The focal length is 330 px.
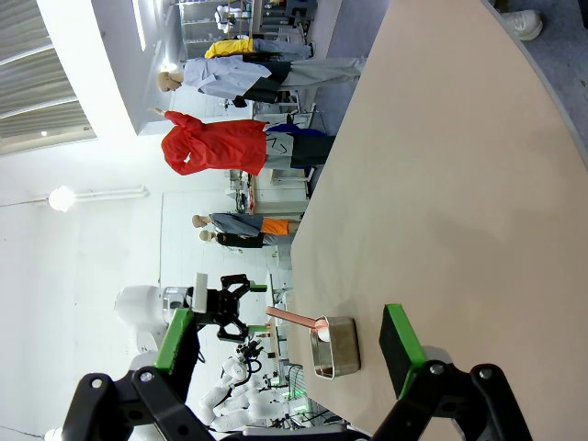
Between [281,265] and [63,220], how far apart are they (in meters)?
4.180

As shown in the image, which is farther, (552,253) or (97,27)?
(97,27)

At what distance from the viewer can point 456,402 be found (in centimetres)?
8.3

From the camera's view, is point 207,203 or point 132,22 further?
point 207,203

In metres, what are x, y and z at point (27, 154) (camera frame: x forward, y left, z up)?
(4.432, 4.742, 1.270)

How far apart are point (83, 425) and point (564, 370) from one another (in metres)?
0.274

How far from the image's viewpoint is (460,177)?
0.299 metres

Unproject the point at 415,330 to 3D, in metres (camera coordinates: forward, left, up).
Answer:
(0.387, -0.152, -0.130)

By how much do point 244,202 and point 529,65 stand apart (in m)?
5.090

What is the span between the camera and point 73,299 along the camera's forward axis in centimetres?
484.3

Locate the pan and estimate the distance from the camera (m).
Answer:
(334, 348), 0.574 m

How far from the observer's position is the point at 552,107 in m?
0.176

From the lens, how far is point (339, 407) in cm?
72.2

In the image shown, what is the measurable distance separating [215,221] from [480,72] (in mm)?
4124

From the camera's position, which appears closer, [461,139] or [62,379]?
[461,139]

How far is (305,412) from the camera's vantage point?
1.912 metres

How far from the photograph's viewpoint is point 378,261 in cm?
51.1

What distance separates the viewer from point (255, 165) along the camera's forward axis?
2538mm
